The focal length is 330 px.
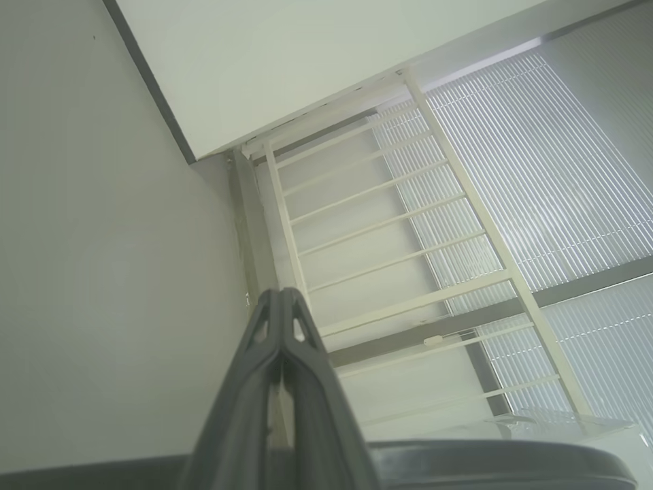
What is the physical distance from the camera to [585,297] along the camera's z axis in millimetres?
1245

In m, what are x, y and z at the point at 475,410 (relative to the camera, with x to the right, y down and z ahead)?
(0.526, 0.588, 1.184)

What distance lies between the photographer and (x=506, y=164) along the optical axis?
1465 mm

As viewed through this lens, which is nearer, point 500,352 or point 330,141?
point 500,352

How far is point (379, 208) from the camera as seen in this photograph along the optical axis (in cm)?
144.5

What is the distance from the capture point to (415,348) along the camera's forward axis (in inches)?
50.23

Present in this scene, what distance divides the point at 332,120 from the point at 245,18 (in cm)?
60.6

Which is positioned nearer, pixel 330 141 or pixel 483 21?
pixel 483 21

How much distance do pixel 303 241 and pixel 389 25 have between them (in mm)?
861

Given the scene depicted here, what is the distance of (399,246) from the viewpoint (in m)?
1.37

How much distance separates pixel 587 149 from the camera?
1.42m

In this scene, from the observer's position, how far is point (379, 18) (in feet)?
3.80

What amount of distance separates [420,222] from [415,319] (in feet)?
1.27

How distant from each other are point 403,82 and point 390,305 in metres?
1.01

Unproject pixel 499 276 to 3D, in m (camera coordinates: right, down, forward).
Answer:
(0.609, 0.115, 1.221)

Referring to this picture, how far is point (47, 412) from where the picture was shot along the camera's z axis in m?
0.49

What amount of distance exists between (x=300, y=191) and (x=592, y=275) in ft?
3.88

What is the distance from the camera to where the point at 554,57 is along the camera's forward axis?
156.8 centimetres

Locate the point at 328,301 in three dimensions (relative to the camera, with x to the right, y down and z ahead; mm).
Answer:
(8, 237, 1375)

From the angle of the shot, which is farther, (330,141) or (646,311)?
(330,141)

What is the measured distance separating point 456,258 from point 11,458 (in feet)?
4.43
